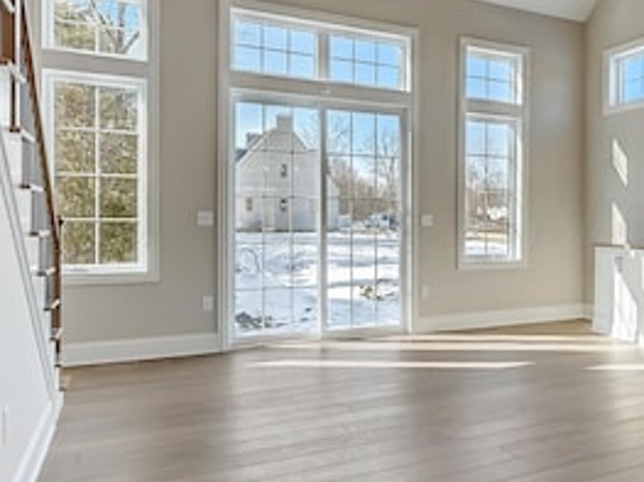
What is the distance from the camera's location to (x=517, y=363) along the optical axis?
493 cm

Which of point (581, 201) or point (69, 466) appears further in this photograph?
point (581, 201)

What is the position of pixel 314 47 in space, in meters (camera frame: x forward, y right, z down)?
(6.25, -0.01, -1.76)

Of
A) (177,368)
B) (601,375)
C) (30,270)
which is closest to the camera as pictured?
(30,270)

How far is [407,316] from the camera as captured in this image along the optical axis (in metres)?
6.54

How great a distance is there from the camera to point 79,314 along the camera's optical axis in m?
5.68

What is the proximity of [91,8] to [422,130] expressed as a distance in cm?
286

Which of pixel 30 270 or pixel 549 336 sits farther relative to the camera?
pixel 549 336

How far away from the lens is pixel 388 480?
2914 millimetres

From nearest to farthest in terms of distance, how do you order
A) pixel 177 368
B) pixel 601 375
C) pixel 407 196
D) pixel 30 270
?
pixel 30 270, pixel 601 375, pixel 177 368, pixel 407 196

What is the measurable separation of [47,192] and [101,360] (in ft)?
6.62

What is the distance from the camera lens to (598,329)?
6.15 m

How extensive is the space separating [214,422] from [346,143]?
10.3 ft

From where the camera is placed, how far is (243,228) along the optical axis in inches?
241

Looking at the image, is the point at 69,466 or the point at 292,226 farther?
the point at 292,226

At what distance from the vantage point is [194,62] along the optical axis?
5.88 m

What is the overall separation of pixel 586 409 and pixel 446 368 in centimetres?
136

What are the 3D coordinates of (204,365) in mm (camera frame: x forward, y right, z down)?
(5451, -796, 932)

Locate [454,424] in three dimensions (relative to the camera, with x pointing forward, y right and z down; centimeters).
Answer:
(357, 73, 99)

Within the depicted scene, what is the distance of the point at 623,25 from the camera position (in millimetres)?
6349

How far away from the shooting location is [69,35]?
5703mm

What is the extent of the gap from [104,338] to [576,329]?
164 inches

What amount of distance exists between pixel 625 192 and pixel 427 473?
15.1 feet
